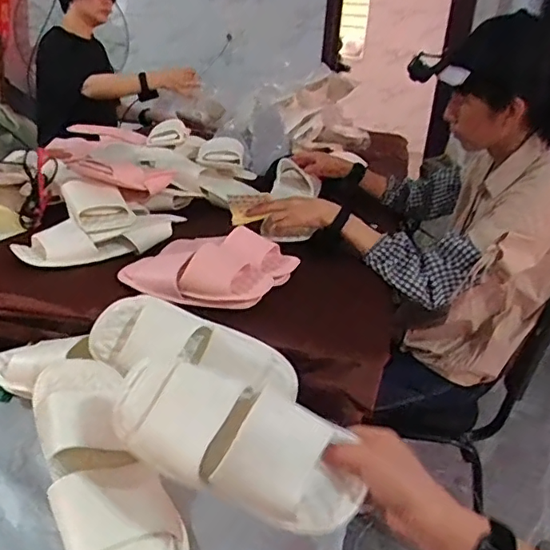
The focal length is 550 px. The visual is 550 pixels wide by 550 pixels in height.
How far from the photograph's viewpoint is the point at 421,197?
135.1 cm

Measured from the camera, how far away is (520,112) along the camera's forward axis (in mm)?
965

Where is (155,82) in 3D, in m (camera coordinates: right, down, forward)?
(-0.402, -0.647, 1.847)

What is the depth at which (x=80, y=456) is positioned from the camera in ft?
1.887

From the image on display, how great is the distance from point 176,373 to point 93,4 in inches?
72.11

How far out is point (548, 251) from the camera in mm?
1038

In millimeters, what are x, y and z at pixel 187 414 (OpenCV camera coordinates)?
(-81, 130, 510)

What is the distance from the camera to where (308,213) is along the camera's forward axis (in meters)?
1.042

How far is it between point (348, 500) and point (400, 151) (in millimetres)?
1578

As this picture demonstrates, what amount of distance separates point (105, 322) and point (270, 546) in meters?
0.353

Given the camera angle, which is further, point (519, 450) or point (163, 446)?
point (519, 450)

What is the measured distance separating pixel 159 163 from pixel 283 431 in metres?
0.912

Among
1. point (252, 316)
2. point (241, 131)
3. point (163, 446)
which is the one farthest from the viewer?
point (241, 131)

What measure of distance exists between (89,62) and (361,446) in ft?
6.170

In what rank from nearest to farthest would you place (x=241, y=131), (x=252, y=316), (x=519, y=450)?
(x=252, y=316), (x=241, y=131), (x=519, y=450)

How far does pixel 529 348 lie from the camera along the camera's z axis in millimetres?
1103

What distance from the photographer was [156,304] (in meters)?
0.738

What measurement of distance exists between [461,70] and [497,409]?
0.696 metres

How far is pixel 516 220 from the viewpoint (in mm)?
964

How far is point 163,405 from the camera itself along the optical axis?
1.689 ft

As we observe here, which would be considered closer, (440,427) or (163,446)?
(163,446)

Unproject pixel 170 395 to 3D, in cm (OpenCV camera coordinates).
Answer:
(-9.9, 11.4, 52.1)

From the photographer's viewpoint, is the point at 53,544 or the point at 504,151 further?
the point at 504,151
